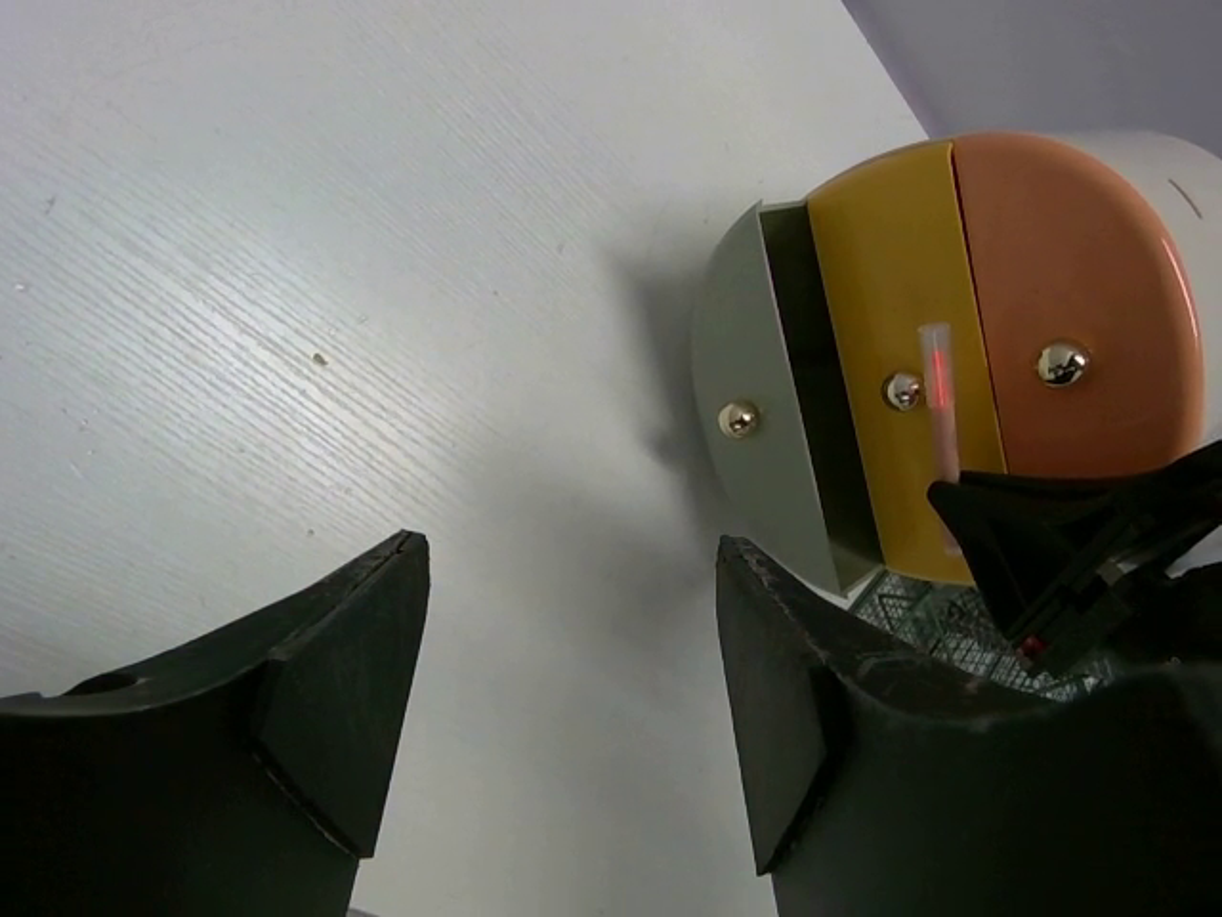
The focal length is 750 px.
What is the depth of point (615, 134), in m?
0.453
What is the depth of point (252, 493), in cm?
32.9
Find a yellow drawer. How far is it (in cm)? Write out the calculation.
Position in the image: (888, 228)
Opposite edges: (876, 159), (948, 579)
Size in the image = √((948 - 876)² + (579 - 159)²) = 426 px
Actual size ≈ 22.3 cm
Depth = focal length × actual size / size in the image = 750 × 22.3 / 426 = 39.3 cm
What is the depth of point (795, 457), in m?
0.407
